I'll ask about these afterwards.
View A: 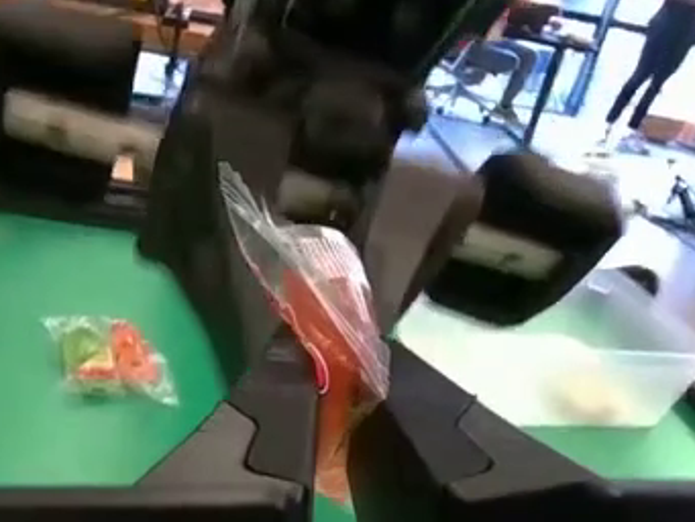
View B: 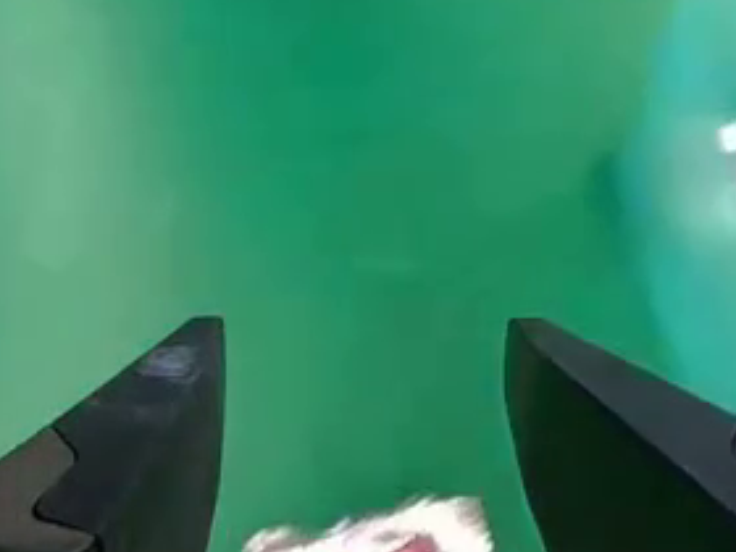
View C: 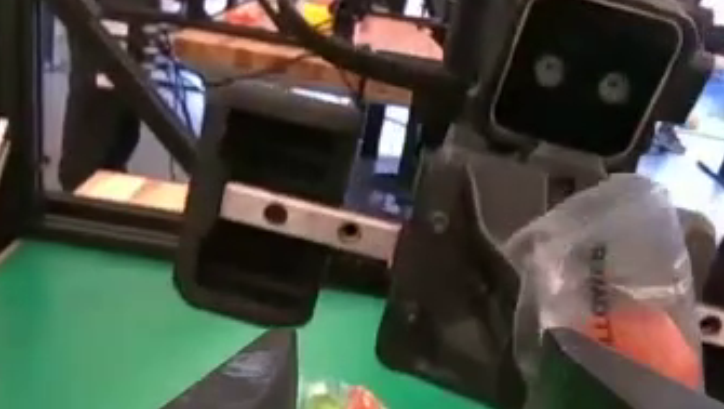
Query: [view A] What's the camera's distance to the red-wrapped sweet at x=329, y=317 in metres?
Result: roughly 0.099 m
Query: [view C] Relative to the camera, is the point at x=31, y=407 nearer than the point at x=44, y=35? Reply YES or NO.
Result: YES
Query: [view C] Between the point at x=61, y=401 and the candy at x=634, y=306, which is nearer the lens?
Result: the candy at x=634, y=306
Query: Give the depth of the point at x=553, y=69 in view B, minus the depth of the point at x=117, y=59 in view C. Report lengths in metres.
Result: -0.285 m
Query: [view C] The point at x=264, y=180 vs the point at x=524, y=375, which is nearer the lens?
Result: the point at x=524, y=375
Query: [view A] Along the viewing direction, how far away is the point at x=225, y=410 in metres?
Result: roughly 0.072 m
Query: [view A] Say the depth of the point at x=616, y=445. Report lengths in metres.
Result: roughly 0.457 m
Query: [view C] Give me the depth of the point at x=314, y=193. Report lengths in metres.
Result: roughly 0.193 m
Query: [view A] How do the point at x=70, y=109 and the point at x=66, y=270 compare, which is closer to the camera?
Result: the point at x=70, y=109
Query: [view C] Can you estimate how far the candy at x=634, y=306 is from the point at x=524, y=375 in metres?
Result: roughly 0.026 m
